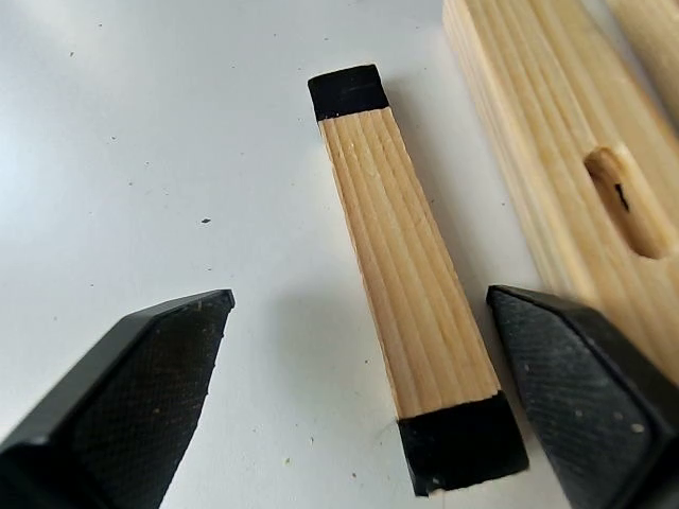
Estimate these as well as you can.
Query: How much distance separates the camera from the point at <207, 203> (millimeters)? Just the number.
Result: 126
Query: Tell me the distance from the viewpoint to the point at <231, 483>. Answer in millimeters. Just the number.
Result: 95
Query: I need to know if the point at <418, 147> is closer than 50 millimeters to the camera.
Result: no
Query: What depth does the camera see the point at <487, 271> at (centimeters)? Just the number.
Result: 10.8
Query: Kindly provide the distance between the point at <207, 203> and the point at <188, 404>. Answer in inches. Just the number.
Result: 3.1
